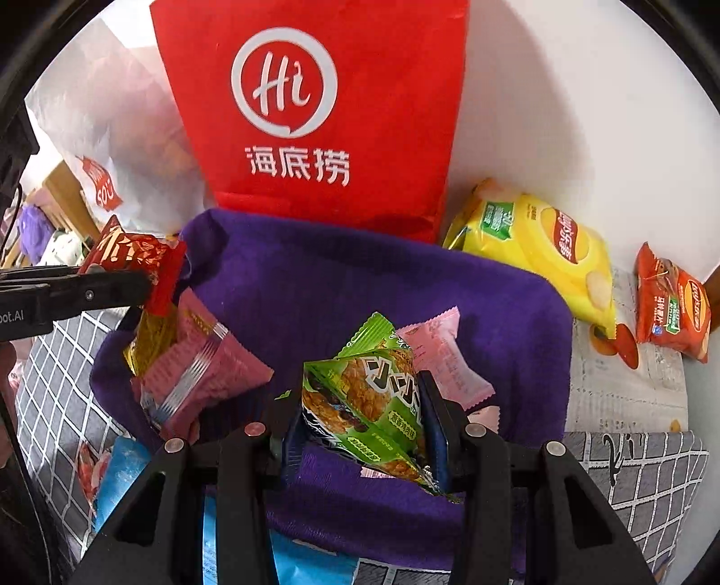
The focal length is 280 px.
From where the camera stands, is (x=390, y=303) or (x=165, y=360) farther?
(x=390, y=303)

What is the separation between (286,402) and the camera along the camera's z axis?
0.301 feet

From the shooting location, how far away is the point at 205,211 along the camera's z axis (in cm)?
23.5

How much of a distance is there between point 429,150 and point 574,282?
16.5 centimetres

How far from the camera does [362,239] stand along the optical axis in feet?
0.694

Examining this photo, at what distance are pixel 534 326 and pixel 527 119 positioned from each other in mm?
185

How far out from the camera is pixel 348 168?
0.172 metres

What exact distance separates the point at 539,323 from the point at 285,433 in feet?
0.587

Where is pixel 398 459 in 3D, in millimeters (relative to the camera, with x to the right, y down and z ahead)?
(10, 49, 80)

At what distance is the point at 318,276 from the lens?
0.740 feet

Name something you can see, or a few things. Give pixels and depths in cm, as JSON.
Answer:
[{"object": "green snack packet", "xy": [364, 391], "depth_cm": 8.8}, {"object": "purple fabric bin", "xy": [315, 279], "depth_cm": 22.5}, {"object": "yellow chip bag", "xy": [540, 256], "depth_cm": 19.4}, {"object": "pink wrapper", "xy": [445, 360], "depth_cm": 15.9}, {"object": "red Haidilao bag", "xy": [324, 112], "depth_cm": 14.0}]

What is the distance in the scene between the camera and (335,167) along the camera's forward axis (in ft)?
0.574

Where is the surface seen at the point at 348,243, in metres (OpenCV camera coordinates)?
(-0.014, -0.051, 0.218)

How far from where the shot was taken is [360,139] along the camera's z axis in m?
0.150

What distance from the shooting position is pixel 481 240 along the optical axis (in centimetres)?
20.2

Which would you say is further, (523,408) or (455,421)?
(523,408)

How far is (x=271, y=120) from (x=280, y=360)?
172mm

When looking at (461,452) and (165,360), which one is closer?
(461,452)
